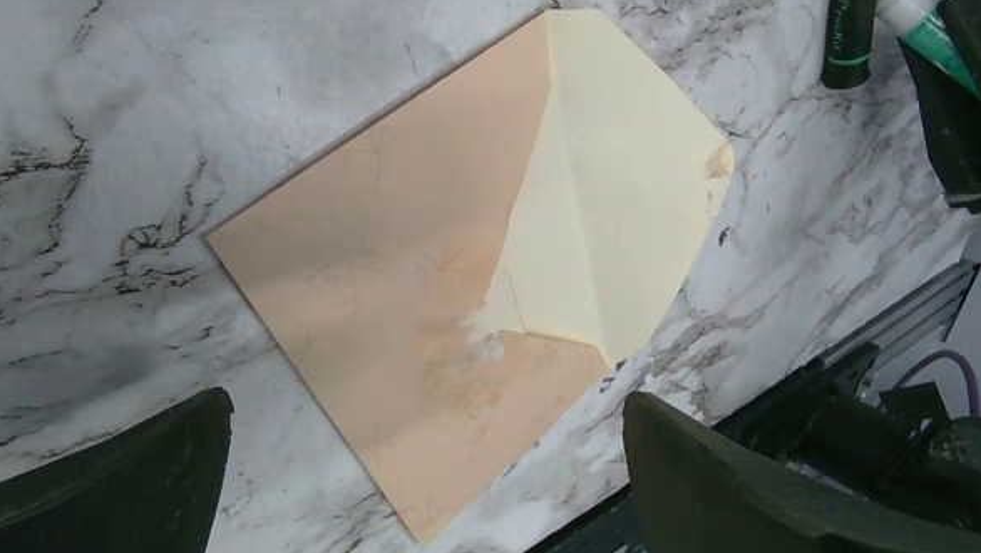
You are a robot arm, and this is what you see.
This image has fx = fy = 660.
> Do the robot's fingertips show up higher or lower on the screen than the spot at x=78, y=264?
Lower.
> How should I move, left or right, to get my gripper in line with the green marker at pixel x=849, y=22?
Right.
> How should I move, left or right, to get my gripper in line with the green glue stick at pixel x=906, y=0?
Right.
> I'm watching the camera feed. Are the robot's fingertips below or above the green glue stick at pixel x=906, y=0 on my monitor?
Below.
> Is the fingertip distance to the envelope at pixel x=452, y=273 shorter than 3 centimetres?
No.
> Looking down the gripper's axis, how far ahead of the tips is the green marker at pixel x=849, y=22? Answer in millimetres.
192 millimetres.
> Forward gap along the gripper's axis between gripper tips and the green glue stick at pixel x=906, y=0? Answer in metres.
0.205 metres.
